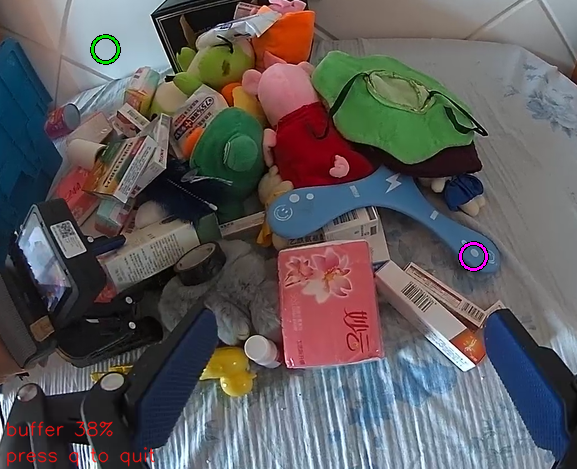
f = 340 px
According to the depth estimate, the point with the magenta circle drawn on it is 13in from the camera.
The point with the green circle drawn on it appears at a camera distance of 28in.
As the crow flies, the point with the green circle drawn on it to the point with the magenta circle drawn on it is 37in.
